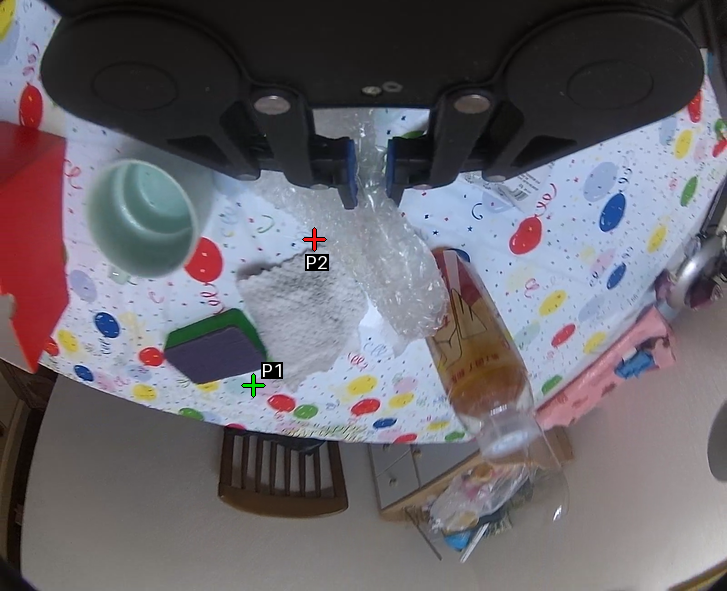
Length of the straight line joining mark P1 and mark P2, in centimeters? 23.8 centimetres
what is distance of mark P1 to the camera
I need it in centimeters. 41.2 centimetres
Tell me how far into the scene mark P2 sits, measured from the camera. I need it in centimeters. 28.8 centimetres
